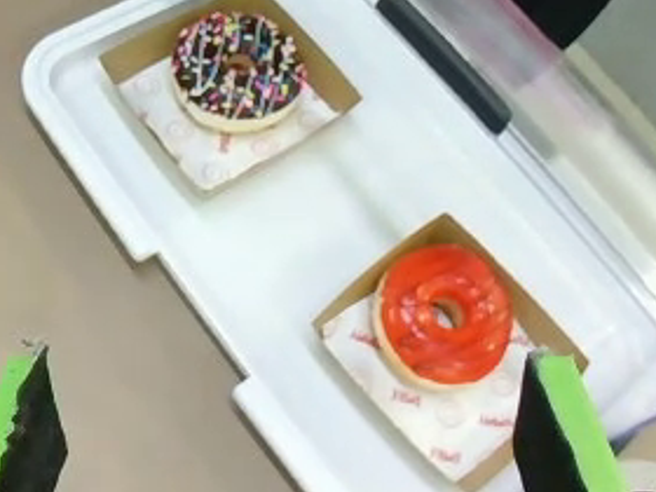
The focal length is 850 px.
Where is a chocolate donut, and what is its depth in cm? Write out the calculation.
Position in the image: (235, 69)
Opposite edges: (172, 72), (303, 72)
Span in pixels = 303 - 172 = 131 px
Real span ≈ 9.3 cm
Distance from the camera = focal length · real span / span in pixels = 850 · 9.3 / 131 = 60.3 cm
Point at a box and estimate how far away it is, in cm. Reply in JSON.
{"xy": [443, 228], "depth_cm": 55.6}
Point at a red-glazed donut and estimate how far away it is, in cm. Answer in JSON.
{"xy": [443, 315], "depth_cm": 52.8}
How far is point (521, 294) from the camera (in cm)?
54.0
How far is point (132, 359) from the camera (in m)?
0.508
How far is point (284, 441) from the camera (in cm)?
47.4
